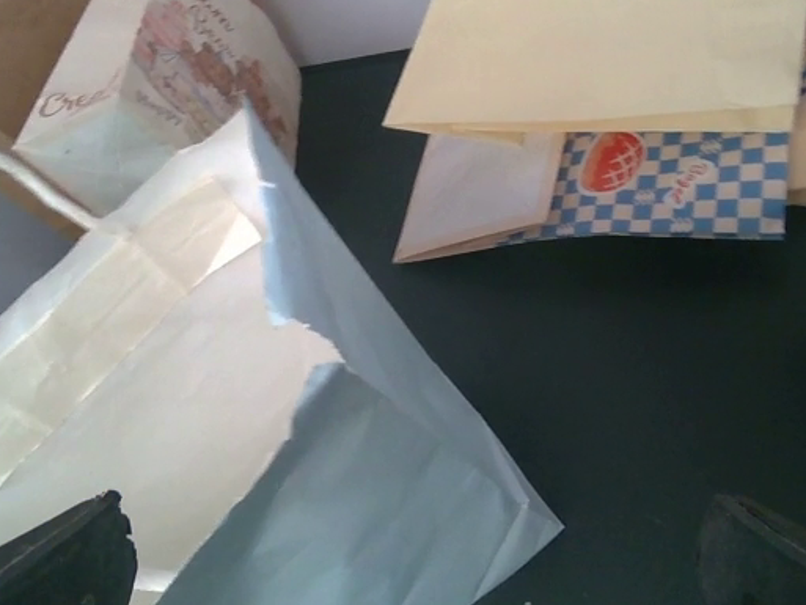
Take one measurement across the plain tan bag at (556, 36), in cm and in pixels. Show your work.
True size ≈ 26.4 cm
Endpoints: (418, 36), (803, 36)
Size in pixels = 803 - 418 = 385 px
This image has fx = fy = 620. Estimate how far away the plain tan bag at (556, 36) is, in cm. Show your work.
Depth = focal length × true size / size in pixels = 620 × 26.4 / 385 = 42.5 cm
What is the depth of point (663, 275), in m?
0.396
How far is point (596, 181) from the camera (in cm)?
40.4
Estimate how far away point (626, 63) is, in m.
0.393
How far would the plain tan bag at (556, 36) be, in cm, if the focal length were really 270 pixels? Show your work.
Depth = focal length × true size / size in pixels = 270 × 26.4 / 385 = 18.5 cm
